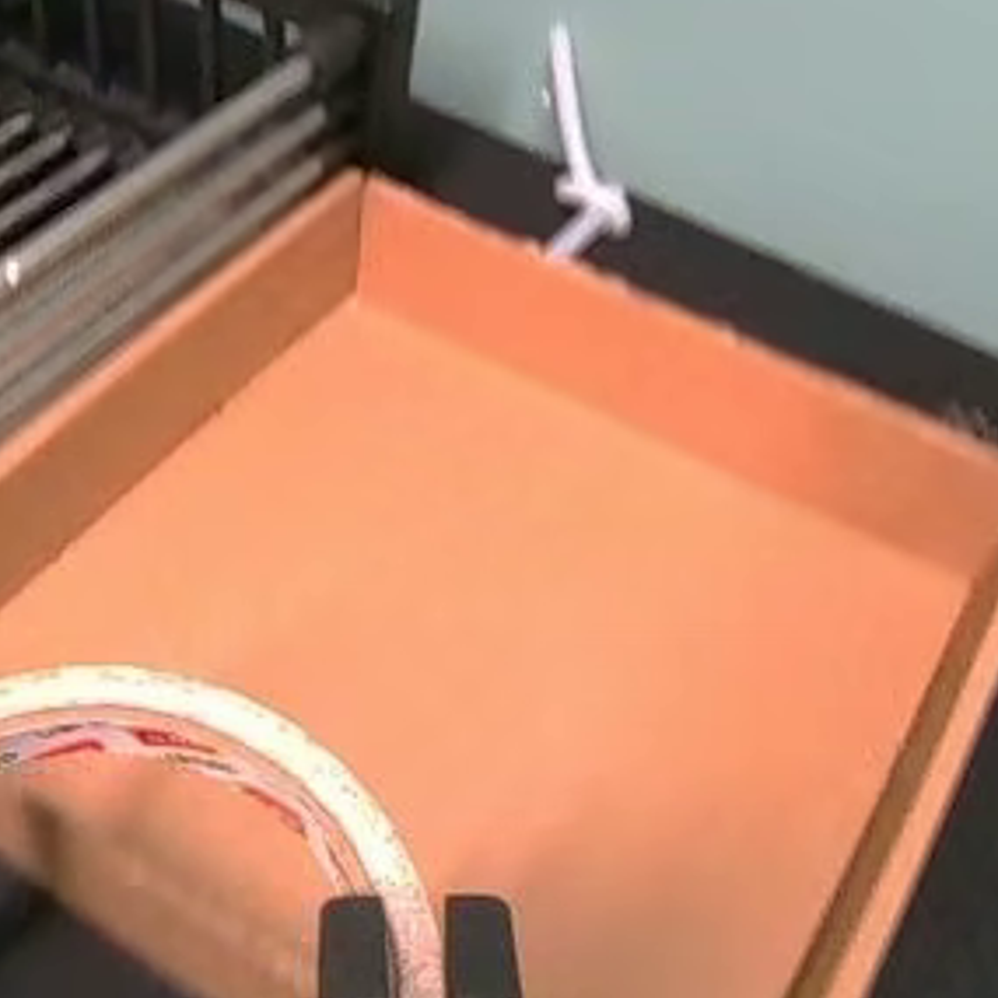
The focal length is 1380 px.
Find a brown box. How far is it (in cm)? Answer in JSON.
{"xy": [649, 614], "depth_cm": 32.9}
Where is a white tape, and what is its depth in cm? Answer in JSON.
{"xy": [1, 730], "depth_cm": 19.1}
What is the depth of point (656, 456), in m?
0.367
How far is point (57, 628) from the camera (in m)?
0.316
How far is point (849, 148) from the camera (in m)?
0.406
